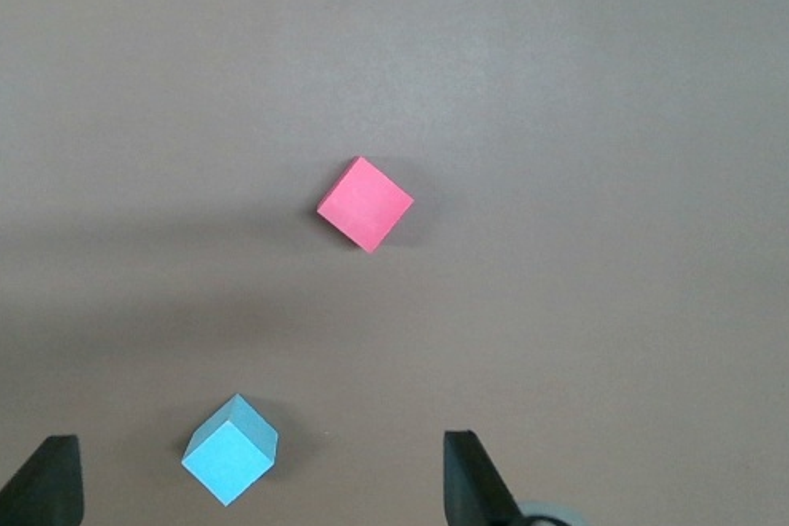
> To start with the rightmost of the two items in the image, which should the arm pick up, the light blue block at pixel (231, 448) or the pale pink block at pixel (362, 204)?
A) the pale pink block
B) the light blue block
A) the pale pink block
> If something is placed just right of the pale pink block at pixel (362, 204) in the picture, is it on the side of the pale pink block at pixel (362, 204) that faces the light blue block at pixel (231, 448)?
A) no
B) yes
A) no
